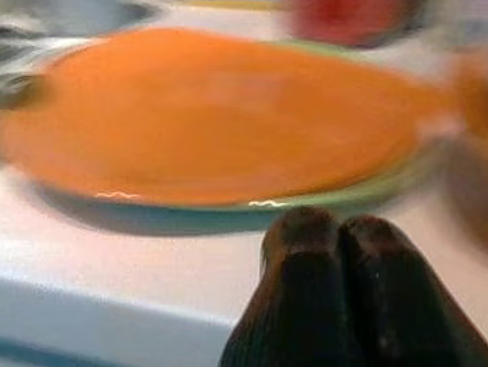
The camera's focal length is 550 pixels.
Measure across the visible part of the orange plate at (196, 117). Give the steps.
Real size ≈ 20.5 cm
Opposite edges: (16, 108), (423, 129)
Size in the image = √((423 - 16)² + (129 - 108)²) = 408 px
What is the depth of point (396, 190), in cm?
25.7
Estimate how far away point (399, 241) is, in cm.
8.6
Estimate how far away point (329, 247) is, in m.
0.08
